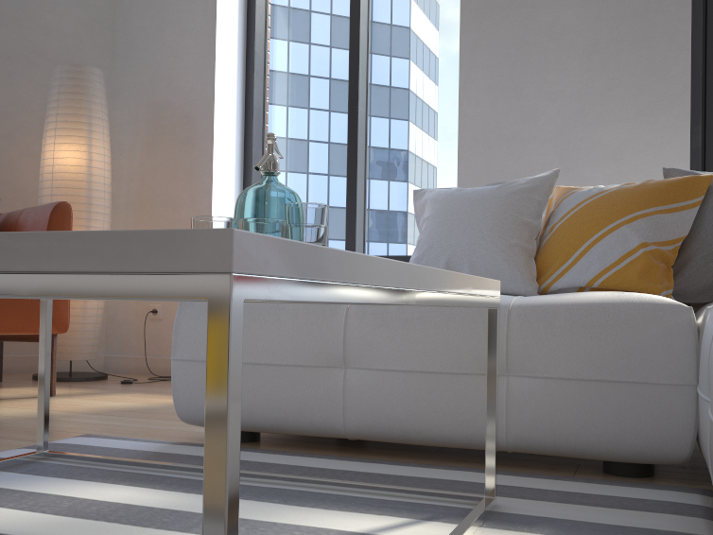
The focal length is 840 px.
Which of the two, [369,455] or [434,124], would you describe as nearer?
[369,455]

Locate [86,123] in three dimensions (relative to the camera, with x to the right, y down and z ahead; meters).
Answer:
(-1.32, -0.70, 4.07)

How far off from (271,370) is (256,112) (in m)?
2.82

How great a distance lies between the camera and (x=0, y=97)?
172 inches

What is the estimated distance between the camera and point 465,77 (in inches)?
156

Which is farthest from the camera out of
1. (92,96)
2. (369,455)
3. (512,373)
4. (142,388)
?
(92,96)

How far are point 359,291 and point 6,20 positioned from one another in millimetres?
4210

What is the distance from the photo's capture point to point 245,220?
1361 millimetres

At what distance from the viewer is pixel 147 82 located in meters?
4.55

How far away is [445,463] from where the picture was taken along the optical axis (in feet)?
6.89

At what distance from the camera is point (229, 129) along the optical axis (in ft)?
14.9

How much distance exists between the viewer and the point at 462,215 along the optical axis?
274 centimetres

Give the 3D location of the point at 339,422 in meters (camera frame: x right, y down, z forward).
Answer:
(-0.04, 0.40, 2.13)

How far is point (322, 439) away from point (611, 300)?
3.08ft

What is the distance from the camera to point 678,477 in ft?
6.53

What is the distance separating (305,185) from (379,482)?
3079 mm

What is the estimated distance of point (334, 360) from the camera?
84.3 inches

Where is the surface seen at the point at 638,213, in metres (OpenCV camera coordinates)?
(0.84, -0.16, 2.52)

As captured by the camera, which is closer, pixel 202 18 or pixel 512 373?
pixel 512 373

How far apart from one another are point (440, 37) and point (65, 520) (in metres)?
3.61

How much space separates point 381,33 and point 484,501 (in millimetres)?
3489

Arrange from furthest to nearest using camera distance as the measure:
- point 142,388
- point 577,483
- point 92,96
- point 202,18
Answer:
1. point 202,18
2. point 92,96
3. point 142,388
4. point 577,483
